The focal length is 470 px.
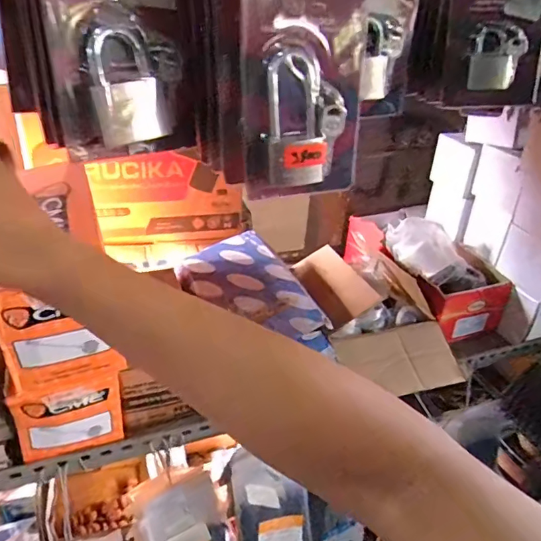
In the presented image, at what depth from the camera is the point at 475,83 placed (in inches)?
15.34

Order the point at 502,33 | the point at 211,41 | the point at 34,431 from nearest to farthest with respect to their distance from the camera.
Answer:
the point at 211,41 → the point at 502,33 → the point at 34,431

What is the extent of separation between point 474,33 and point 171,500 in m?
0.624

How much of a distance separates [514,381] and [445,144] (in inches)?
19.21

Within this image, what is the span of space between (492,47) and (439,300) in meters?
0.486

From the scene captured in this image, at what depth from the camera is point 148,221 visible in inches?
40.08

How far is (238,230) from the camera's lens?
1.102 metres

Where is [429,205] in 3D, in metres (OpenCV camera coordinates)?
(0.351, -0.143, 1.010)

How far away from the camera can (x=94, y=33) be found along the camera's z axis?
29.2 cm

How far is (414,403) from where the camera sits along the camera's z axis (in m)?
0.729

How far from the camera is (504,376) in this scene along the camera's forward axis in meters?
0.912

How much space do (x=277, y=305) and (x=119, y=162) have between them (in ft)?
1.615

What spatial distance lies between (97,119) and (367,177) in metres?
0.829

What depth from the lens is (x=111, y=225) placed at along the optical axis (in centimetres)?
99.5

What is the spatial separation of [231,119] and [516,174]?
61.6cm

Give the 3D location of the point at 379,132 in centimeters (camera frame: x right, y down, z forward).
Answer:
(24.3, -30.8, 102.0)

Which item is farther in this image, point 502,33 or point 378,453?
point 502,33

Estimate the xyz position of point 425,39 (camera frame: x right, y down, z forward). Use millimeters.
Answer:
(136, -203, 400)

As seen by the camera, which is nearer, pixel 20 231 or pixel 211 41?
pixel 20 231

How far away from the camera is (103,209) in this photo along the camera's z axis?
3.199 feet

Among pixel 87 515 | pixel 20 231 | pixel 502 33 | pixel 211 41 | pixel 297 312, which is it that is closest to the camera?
pixel 20 231

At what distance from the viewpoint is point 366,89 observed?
1.242ft

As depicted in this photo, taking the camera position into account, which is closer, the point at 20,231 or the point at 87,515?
the point at 20,231
